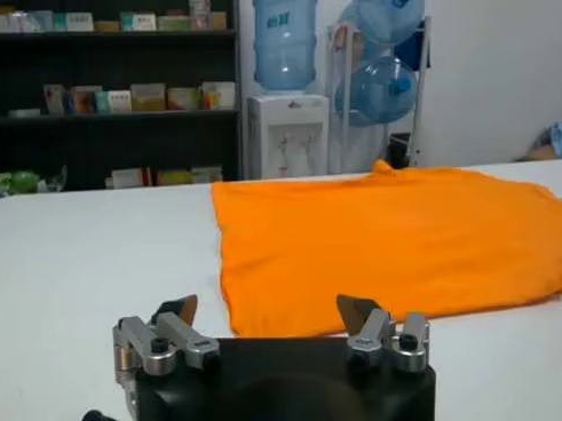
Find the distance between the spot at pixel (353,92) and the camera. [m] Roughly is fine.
1.7

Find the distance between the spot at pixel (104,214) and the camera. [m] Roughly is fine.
0.6

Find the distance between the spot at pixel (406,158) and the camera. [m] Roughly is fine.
1.9

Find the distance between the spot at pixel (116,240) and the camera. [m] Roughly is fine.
0.5

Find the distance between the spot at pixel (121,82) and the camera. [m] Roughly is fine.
1.7

